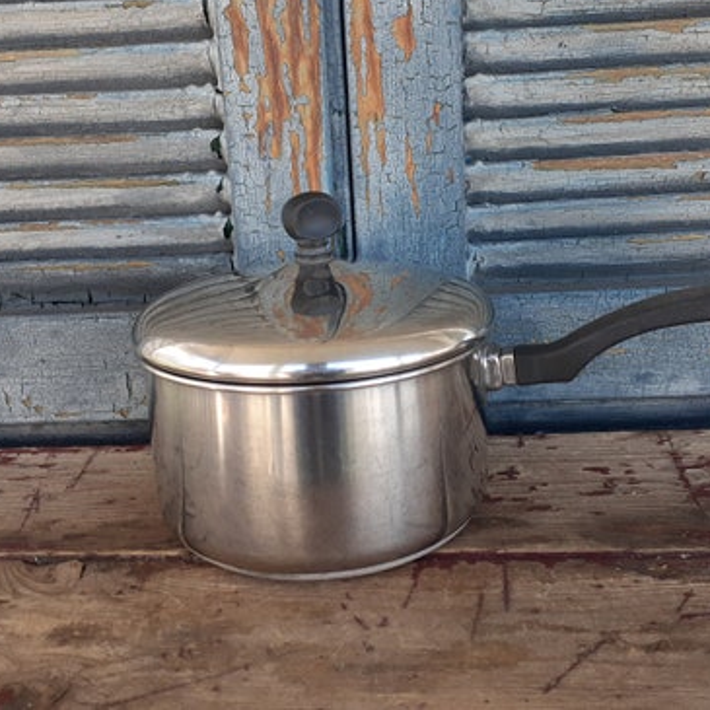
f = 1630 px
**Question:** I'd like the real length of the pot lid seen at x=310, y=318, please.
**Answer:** 6.8 in

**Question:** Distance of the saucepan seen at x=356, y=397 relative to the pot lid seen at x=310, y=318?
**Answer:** 1.9 in

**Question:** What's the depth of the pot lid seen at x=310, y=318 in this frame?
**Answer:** 31.0 in

